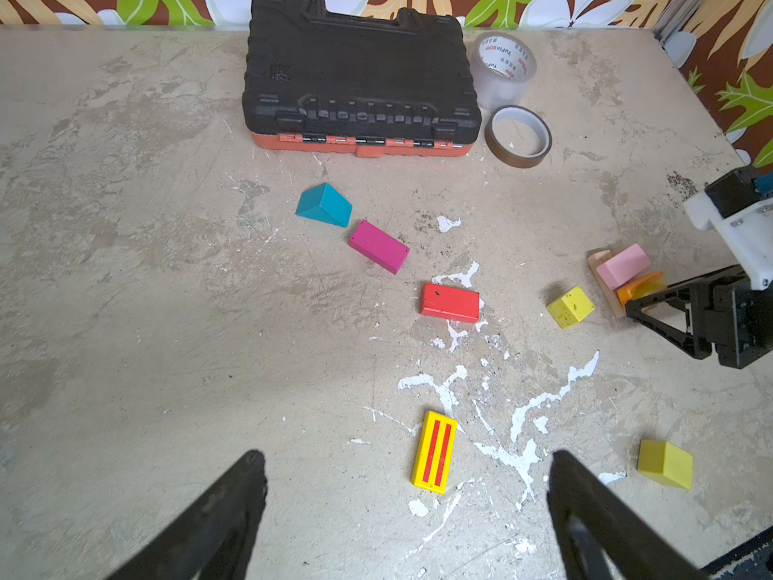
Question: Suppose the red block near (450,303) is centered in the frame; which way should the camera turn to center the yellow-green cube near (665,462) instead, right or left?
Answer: right

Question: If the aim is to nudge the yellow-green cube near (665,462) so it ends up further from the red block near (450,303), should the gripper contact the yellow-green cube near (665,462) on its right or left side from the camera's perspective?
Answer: left

